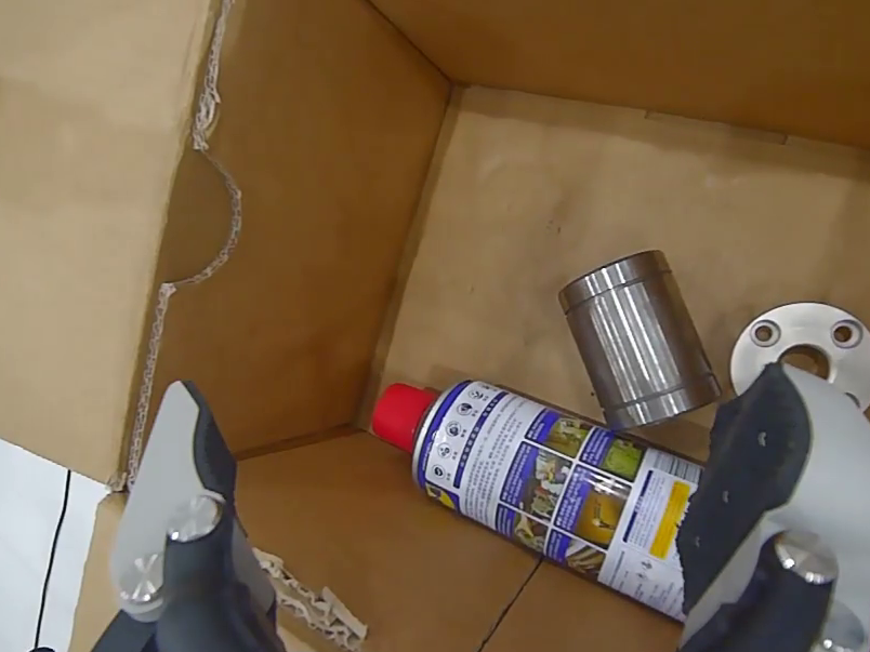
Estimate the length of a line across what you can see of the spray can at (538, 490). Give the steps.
Physical size ≈ 6.4 cm
Endpoints: (515, 540), (574, 414)
Size in pixels = √((574 - 515)² + (540 - 414)²) = 139 px
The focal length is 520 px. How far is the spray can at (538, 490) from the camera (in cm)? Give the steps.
Distance = focal length · physical size / size in pixels = 520 · 6.4 / 139 = 23.9 cm
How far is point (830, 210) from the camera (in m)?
0.230
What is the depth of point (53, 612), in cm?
146.0
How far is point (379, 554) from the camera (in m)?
0.211
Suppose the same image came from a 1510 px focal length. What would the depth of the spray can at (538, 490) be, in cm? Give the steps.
Distance = focal length · physical size / size in pixels = 1510 · 6.4 / 139 = 69.5 cm
